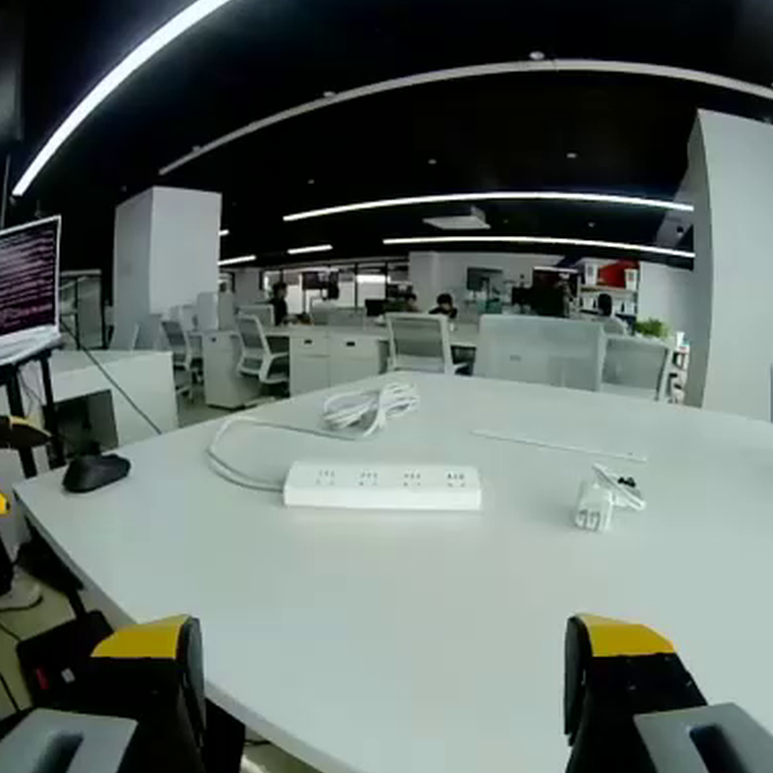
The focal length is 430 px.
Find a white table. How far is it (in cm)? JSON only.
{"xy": [400, 631], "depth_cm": 26.3}
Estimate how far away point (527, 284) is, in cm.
491.4
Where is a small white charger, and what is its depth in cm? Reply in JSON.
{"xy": [604, 498], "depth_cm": 38.3}
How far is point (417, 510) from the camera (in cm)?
43.6
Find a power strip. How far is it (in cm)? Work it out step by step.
Position in the image: (384, 486)
Opposite edges: (284, 485), (480, 488)
Apparent size = √((480 - 284)² + (488 - 485)²) = 196 px
Real size ≈ 20.3 cm
Depth = focal length · real size / apparent size = 430 · 20.3 / 196 = 44.5 cm
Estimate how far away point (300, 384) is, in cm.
334.3
